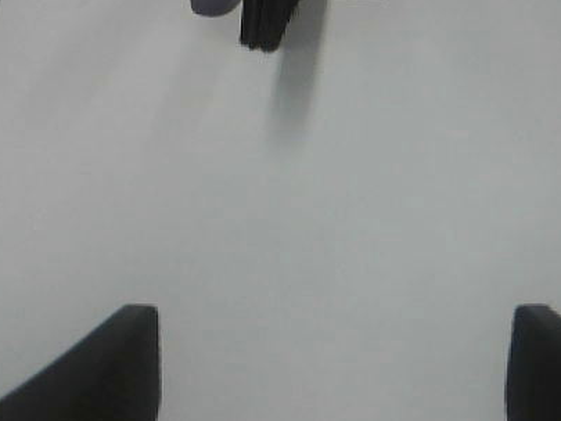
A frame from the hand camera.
Which one is closer to the lens, the point at (x=141, y=342) or the point at (x=298, y=323), in this image? The point at (x=141, y=342) is in front.
What depth does the camera see the point at (x=402, y=53) at? Roughly 556 millimeters.
How far off is the point at (x=201, y=13) from whoever took this picture? The depth is 387 millimeters.
What is the true 3D distance from the point at (x=298, y=323) to the point at (x=402, y=53)? That's roughly 263 millimeters.
In this image, which is closer: the point at (x=172, y=333) or the point at (x=545, y=96)? Going with the point at (x=172, y=333).
Depth reading at the point at (x=214, y=414)? The depth is 371 millimeters.
